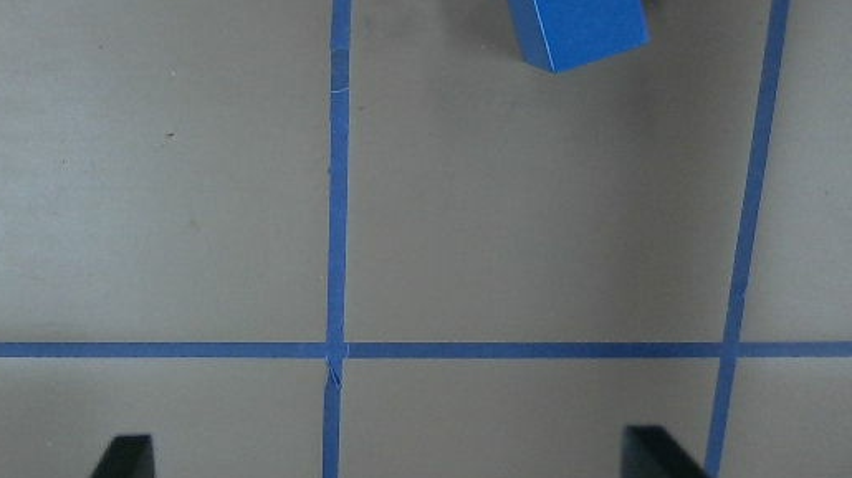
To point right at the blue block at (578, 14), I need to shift 0.107m to the right and 0.109m up.
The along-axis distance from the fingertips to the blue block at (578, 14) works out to 0.219m.
